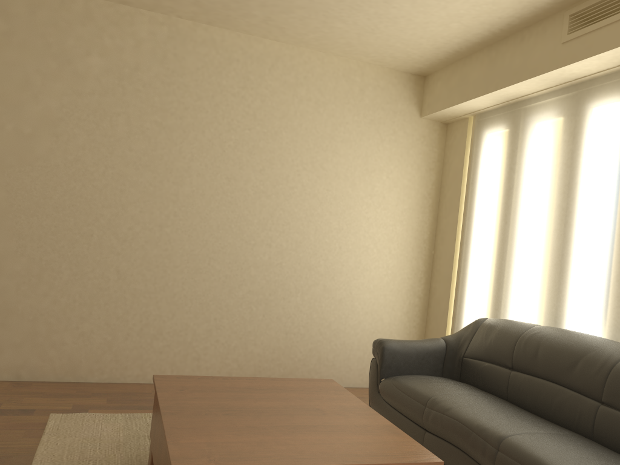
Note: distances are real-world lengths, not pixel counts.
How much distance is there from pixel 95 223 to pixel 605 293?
3.66m

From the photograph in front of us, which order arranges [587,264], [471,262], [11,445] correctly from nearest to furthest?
[11,445]
[587,264]
[471,262]

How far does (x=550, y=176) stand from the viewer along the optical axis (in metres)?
3.87

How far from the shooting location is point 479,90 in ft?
14.2

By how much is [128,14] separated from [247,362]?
3.03 m

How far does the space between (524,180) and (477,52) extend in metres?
1.15

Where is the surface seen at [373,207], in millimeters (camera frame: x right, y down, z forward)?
(597, -229, 5018)

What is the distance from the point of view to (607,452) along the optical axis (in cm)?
252

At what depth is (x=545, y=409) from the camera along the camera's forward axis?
309 centimetres

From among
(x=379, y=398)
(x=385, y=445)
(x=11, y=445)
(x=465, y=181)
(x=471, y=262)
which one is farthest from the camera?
(x=465, y=181)

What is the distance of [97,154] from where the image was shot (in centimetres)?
422

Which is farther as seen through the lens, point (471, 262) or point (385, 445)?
point (471, 262)

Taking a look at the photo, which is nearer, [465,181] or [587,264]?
[587,264]

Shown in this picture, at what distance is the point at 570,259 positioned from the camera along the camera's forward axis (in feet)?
11.9

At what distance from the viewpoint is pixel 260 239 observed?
4.67m

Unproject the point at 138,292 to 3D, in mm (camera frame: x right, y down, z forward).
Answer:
(-1383, 482, 4342)

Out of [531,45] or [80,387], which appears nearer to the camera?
[531,45]

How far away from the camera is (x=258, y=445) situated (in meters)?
2.06

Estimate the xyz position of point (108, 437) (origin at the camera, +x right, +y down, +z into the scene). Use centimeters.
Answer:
(-120, 121, 318)

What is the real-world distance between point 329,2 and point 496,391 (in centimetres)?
290

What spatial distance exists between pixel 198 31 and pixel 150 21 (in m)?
0.39

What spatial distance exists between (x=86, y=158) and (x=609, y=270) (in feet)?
12.4

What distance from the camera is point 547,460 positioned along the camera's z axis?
235 centimetres
